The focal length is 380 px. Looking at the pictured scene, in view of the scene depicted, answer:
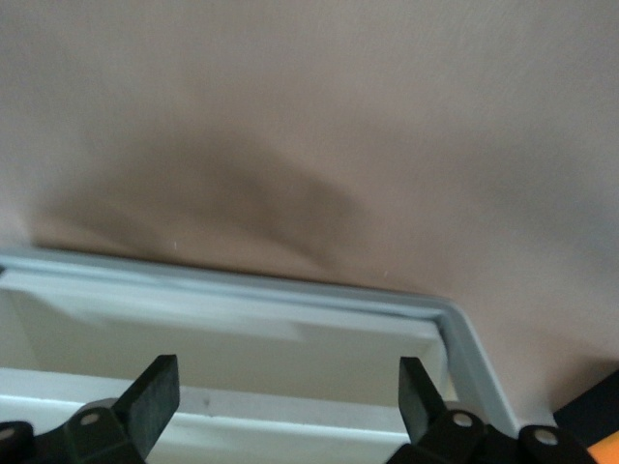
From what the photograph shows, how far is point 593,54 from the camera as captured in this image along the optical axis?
153mm

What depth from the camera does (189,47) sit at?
159 mm

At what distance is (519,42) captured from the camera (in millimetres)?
152

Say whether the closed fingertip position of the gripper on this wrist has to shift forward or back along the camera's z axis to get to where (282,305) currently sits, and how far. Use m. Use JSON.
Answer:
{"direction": "forward", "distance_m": 0.051}

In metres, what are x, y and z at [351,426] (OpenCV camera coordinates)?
(0.016, 0.077, 0.151)

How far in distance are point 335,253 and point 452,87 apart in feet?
0.342

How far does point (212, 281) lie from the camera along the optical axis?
0.215 m

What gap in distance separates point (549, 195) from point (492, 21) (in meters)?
0.091

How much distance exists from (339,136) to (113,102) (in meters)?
0.107

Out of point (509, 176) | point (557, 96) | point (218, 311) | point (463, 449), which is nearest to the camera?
point (463, 449)

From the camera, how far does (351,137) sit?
0.178 metres

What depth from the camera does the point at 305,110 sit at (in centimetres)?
17.2

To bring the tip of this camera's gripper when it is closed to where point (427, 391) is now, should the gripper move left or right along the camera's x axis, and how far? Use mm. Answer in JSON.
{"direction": "right", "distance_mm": 48}

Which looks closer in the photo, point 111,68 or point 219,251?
point 111,68

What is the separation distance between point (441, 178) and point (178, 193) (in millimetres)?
137

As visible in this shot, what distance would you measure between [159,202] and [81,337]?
102 millimetres

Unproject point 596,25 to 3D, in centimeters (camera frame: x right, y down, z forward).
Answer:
(11.2, -8.3, 14.7)

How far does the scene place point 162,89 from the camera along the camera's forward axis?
0.556 ft

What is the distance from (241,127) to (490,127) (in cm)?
11.6

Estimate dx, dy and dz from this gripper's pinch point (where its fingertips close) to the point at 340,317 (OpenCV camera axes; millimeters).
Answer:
(27, -15, 53)

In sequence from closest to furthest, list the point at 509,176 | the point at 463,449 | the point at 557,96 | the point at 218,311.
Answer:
the point at 463,449 < the point at 557,96 < the point at 509,176 < the point at 218,311

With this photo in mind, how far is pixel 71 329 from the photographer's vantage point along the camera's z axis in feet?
0.731

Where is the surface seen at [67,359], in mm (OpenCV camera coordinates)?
(-158, 79, 239)

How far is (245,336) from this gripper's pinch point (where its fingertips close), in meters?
0.066

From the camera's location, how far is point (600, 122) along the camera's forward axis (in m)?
0.168

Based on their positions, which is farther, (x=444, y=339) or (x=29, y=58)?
(x=444, y=339)

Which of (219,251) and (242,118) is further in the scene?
(219,251)
